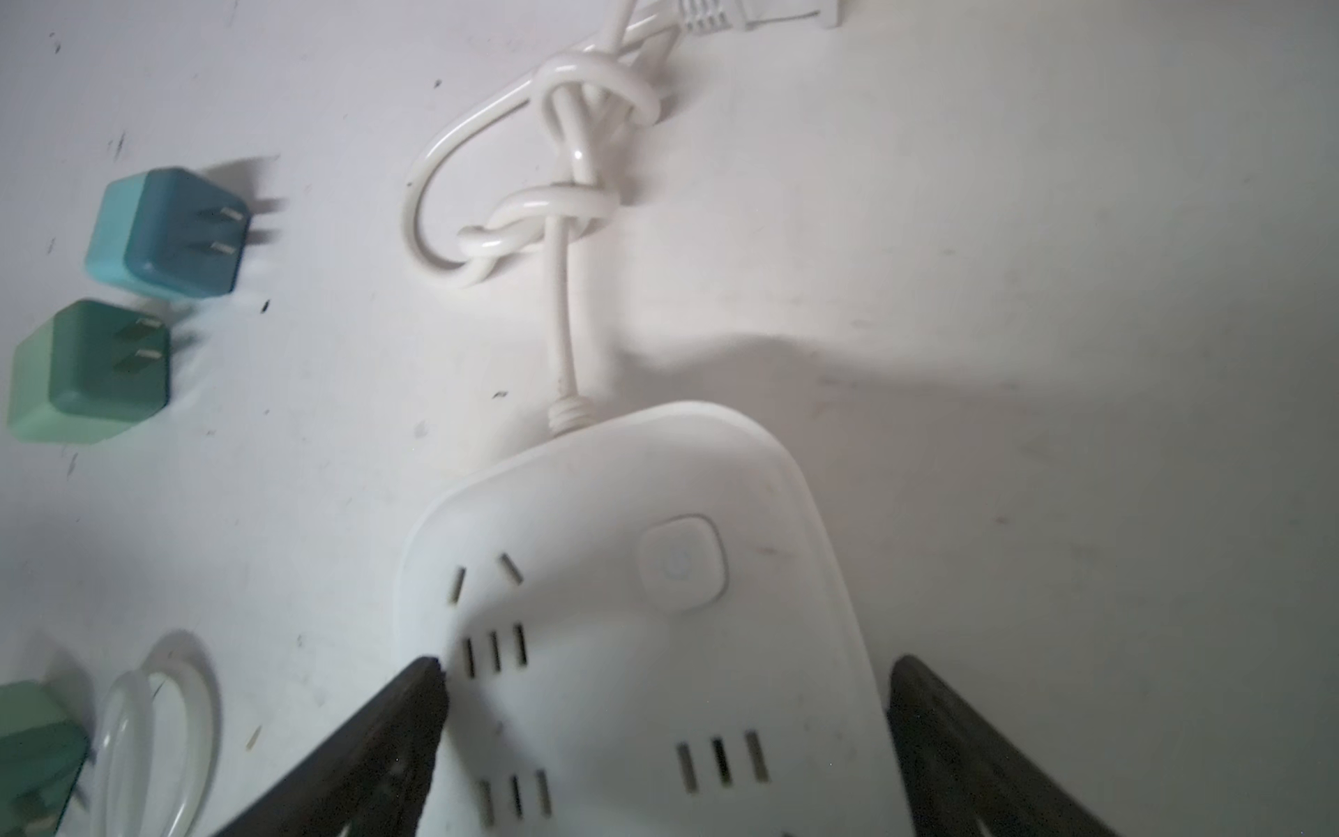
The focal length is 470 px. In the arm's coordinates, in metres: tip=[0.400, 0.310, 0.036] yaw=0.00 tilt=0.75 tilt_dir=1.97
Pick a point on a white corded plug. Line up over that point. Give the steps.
White corded plug: at (569, 88)
Going straight down, the gripper lands at: (662, 679)
Error right in the picture ~ -0.023 m
Error up in the picture ~ 0.134 m
Picture right, in the arm's axes = (cos(yaw), sin(yaw)) = (cos(0.00), sin(0.00)) = (1.000, 0.000)
Picture up, in the arm's axes = (-sin(yaw), cos(yaw)) = (0.000, 1.000)
Move = error right * picture right + error up * picture up = -0.023 * (1.000, 0.000) + 0.134 * (0.000, 1.000) = (-0.023, 0.134) m
Goal = tip + move = (0.400, 0.310) + (-0.023, 0.134) = (0.377, 0.444) m
Length of the move = sqrt((-0.023)**2 + 0.134**2) = 0.136 m
Lined up to begin with (within 0.02 m)? 0.136 >= 0.02, so no
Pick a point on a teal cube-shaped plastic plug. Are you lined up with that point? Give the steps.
Teal cube-shaped plastic plug: at (169, 231)
Going straight down, the gripper lands at: (662, 679)
Error right in the picture ~ -0.187 m
Error up in the picture ~ 0.127 m
Picture right, in the arm's axes = (cos(yaw), sin(yaw)) = (cos(0.00), sin(0.00)) = (1.000, 0.000)
Picture up, in the arm's axes = (-sin(yaw), cos(yaw)) = (0.000, 1.000)
Move = error right * picture right + error up * picture up = -0.187 * (1.000, 0.000) + 0.127 * (0.000, 1.000) = (-0.187, 0.127) m
Goal = tip + move = (0.400, 0.310) + (-0.187, 0.127) = (0.213, 0.437) m
Length of the move = sqrt((-0.187)**2 + 0.127**2) = 0.226 m
Lined up (within 0.02 m)? 0.226 >= 0.02, so no
